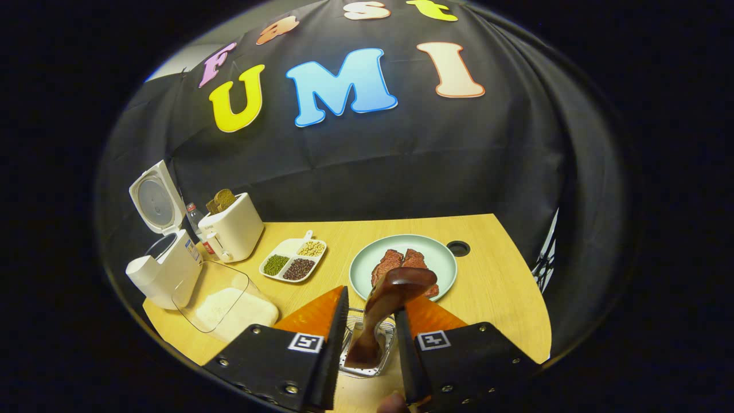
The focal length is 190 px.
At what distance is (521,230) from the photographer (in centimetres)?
46.0

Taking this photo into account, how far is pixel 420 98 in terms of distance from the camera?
422 mm

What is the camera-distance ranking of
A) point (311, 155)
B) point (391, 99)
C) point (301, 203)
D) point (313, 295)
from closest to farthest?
1. point (313, 295)
2. point (391, 99)
3. point (311, 155)
4. point (301, 203)

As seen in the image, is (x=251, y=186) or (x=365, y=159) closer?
(x=365, y=159)

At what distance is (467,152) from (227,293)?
2.565 feet

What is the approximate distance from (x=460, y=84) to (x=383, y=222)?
0.542m

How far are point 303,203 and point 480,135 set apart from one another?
653 millimetres

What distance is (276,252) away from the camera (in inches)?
16.91

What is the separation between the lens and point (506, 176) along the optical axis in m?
0.452

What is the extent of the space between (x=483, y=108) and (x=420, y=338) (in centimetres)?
61.3

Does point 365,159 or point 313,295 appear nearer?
point 313,295

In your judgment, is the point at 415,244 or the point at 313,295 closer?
the point at 313,295

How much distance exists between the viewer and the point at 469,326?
0.064 meters

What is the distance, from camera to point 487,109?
0.380 m

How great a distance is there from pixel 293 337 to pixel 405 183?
0.540 metres

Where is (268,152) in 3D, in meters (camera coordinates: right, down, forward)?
(-0.364, -0.239, 0.568)

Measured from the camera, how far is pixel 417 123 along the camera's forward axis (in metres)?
0.461

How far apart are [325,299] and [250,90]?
2.580 feet

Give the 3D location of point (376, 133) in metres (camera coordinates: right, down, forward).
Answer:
(0.025, -0.258, 0.502)

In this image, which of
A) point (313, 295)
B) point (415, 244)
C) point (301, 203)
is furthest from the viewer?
point (301, 203)

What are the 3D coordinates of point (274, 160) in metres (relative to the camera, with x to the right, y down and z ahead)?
(-0.338, -0.207, 0.580)

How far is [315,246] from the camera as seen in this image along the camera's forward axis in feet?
1.422

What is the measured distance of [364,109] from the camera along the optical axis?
482mm
